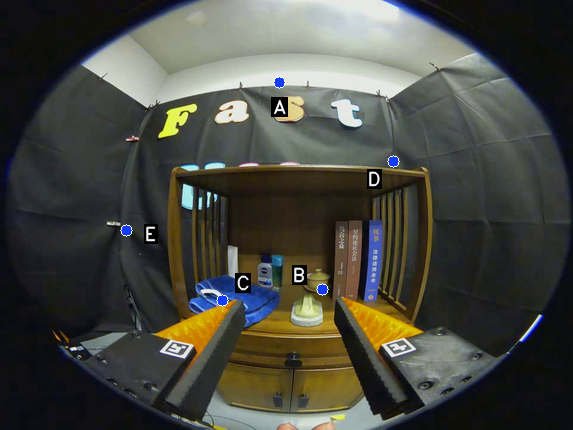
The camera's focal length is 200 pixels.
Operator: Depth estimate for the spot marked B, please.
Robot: 56.6 centimeters
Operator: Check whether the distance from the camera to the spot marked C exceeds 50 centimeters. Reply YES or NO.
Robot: NO
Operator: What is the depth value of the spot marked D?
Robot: 107.7 centimeters
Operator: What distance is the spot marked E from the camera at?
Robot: 97.4 centimeters
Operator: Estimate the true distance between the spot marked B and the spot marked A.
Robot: 164.4 centimeters
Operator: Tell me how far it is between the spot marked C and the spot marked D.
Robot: 124.3 centimeters
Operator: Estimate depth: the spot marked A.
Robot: 122.2 centimeters
